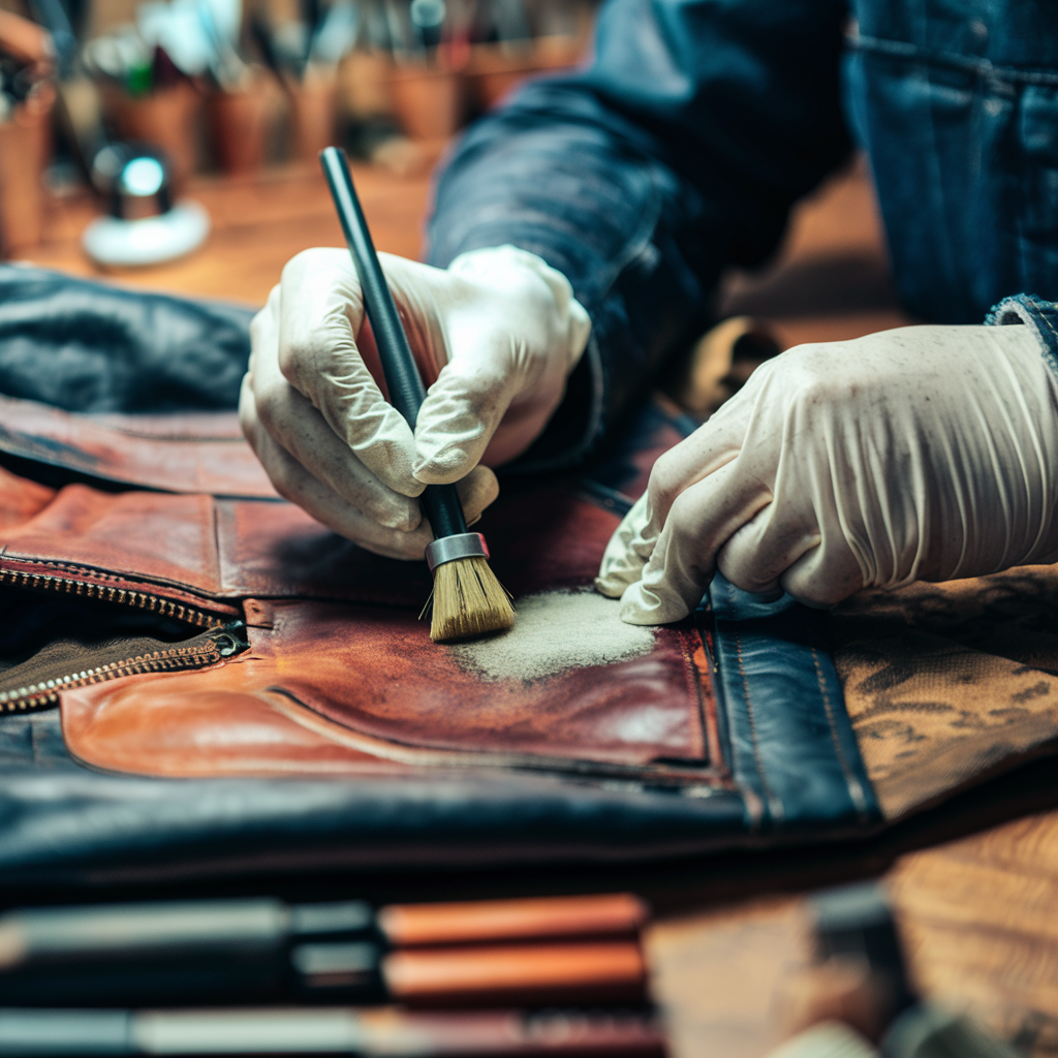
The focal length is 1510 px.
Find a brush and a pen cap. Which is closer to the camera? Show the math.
Brush: at (404, 384), depth ≈ 45.7 cm
Pen cap: at (512, 919), depth ≈ 33.3 cm
Compare the depths: 33.3 < 45.7
Closer to the camera: pen cap
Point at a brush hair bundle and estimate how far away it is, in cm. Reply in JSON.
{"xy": [468, 601], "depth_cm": 43.2}
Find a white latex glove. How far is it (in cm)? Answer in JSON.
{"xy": [461, 414], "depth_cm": 44.9}
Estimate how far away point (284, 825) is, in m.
0.356
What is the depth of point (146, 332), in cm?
56.0
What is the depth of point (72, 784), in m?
0.367
